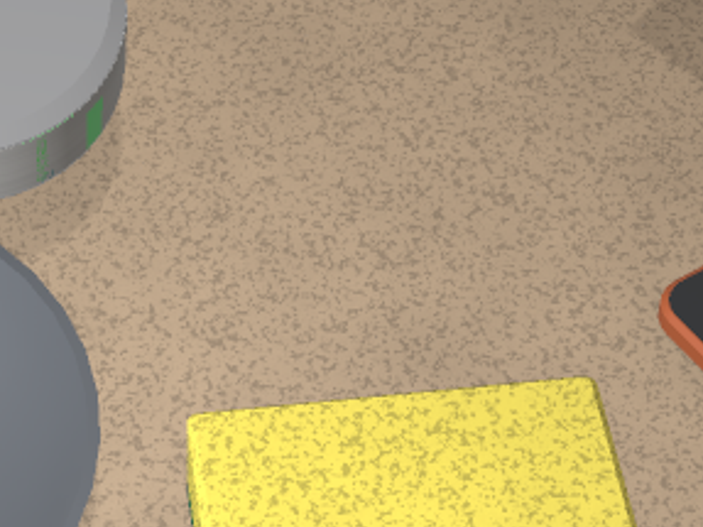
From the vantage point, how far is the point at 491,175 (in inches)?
28.61

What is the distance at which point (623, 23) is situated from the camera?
0.77 m

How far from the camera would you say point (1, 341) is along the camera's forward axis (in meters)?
0.65

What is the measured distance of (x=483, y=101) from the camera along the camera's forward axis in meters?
0.74

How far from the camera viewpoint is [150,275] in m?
0.70

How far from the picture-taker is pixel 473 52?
0.76m
